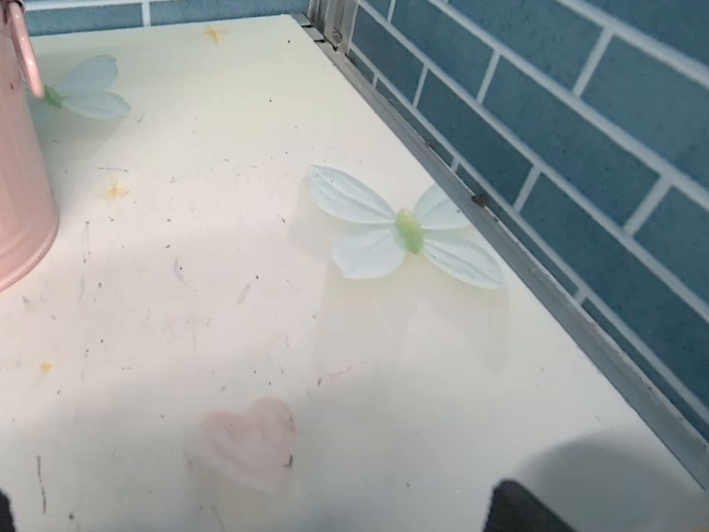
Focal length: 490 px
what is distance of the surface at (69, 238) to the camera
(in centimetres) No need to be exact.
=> 22 cm
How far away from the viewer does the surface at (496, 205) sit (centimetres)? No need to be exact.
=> 38 cm
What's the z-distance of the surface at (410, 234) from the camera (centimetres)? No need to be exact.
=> 28 cm
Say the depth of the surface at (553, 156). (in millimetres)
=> 334 mm
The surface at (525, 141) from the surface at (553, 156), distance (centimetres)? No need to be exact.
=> 2 cm
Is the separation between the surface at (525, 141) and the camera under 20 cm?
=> no
